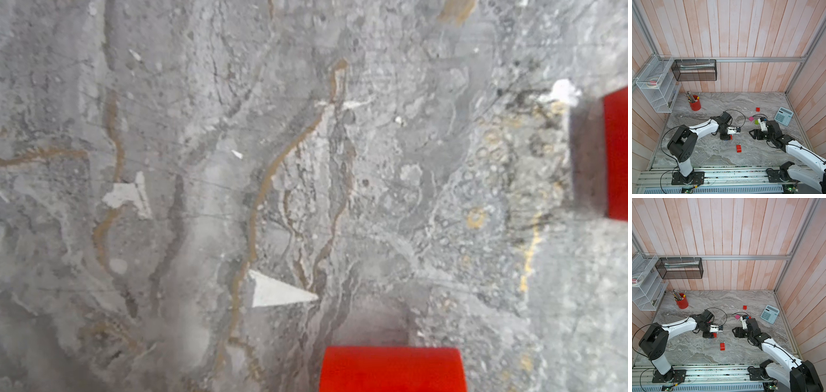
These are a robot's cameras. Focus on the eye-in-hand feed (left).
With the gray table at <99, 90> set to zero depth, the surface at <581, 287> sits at -1 inch.
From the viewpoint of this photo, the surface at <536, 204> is 4 inches away.
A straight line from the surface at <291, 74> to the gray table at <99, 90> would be 2 inches long.
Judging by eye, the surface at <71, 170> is 5 inches from the camera.
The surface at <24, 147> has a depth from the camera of 5 inches.
